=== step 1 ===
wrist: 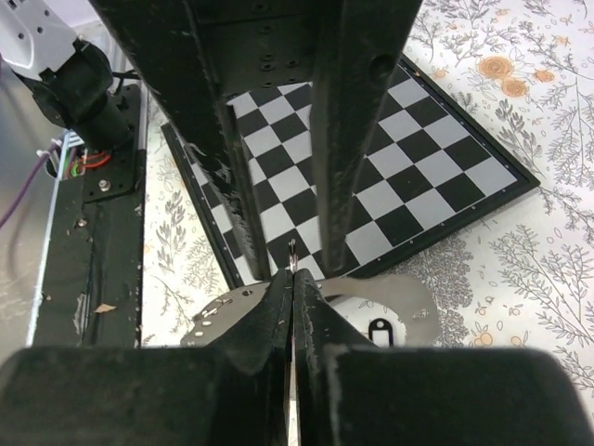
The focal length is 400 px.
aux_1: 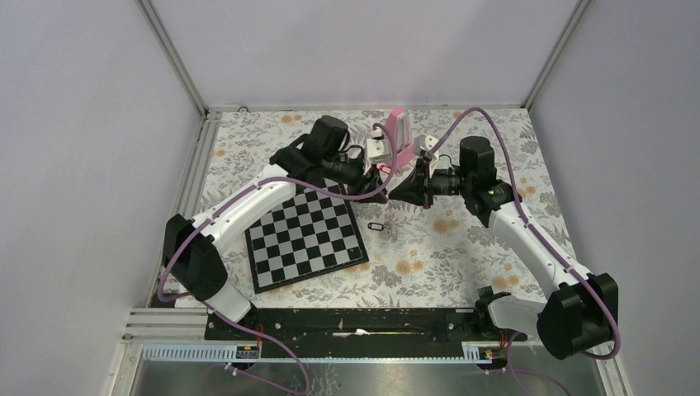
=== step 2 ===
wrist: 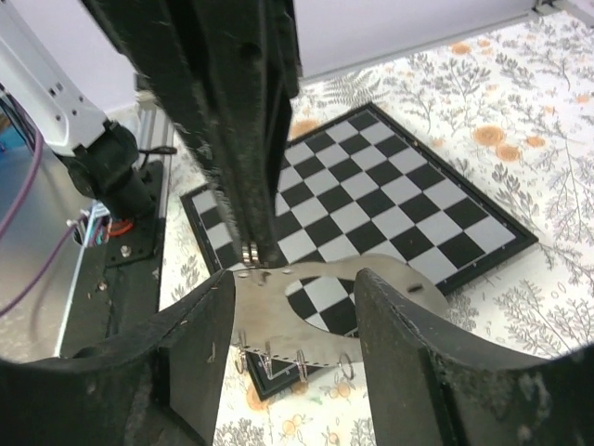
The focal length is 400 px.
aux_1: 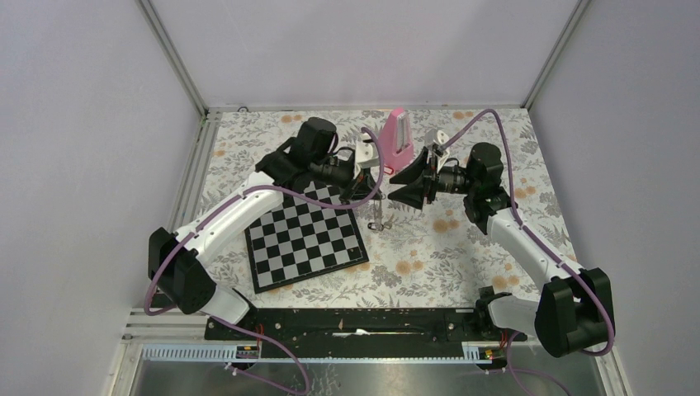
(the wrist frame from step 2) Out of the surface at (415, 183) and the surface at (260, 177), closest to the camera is the surface at (260, 177).
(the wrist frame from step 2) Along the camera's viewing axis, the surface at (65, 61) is 28.6 inches out.
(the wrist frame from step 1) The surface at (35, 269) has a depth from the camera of 18.6 inches.
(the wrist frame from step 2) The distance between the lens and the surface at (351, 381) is 14.9 inches.
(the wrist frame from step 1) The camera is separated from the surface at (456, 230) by 15.1 inches.
